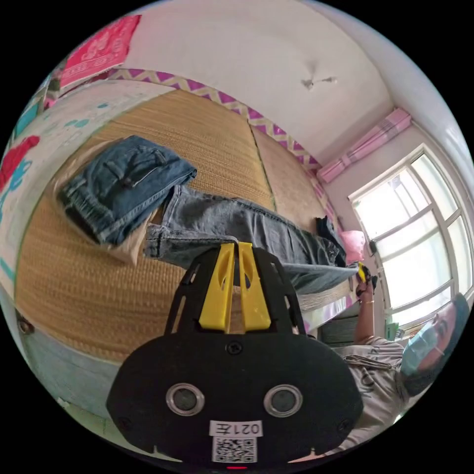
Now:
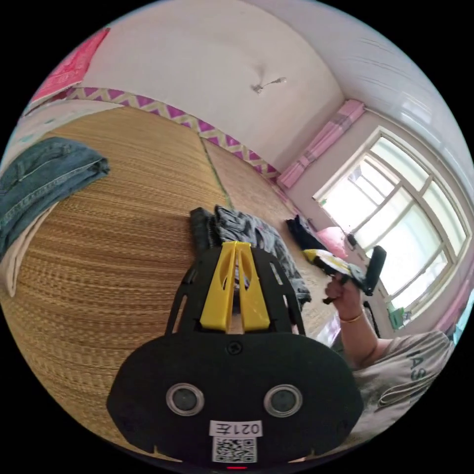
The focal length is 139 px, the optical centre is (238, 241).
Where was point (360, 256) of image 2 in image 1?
[376, 263]
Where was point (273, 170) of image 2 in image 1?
[315, 162]
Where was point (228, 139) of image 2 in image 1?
[276, 128]
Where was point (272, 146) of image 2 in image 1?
[317, 139]
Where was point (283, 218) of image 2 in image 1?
[314, 216]
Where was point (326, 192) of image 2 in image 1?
[361, 194]
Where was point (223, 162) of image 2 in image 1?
[270, 156]
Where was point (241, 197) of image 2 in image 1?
[282, 195]
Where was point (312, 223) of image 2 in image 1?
[341, 222]
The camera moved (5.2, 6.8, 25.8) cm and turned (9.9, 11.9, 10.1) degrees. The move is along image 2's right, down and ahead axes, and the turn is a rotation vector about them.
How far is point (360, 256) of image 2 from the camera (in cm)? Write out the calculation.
Same point in image 1: (376, 263)
Lens distortion: too large to triangulate
Depth ~ 149.9 cm
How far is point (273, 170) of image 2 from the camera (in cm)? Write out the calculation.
Same point in image 1: (315, 162)
Lens distortion: too large to triangulate
Depth ~ 249.6 cm
